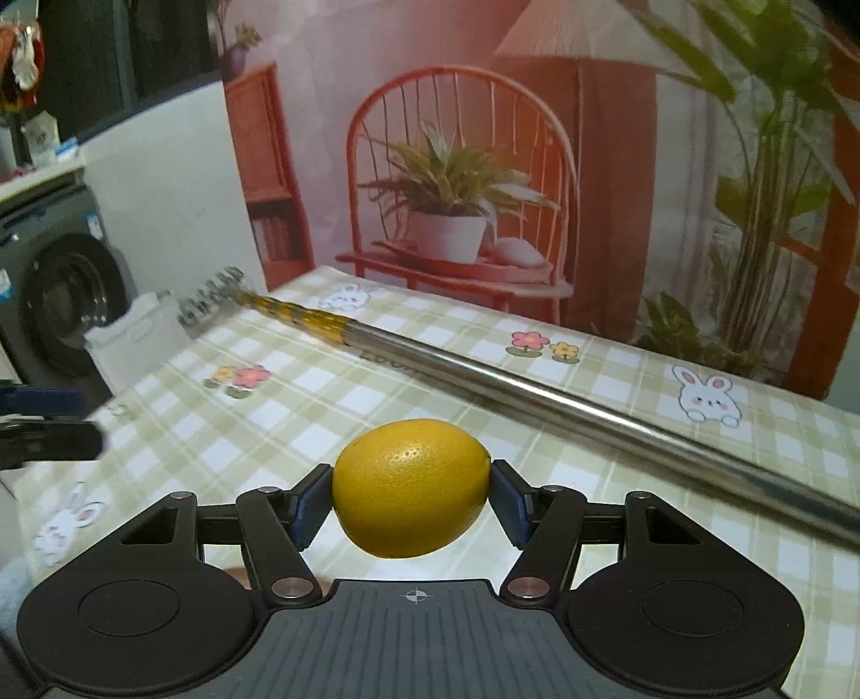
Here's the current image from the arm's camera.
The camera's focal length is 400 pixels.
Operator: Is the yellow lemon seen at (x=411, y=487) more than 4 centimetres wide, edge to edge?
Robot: Yes
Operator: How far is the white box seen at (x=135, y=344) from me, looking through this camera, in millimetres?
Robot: Around 994 millimetres
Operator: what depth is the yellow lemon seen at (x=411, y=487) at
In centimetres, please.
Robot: Around 12.1 centimetres
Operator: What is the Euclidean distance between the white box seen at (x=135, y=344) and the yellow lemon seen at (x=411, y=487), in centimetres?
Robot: Around 121.5 centimetres
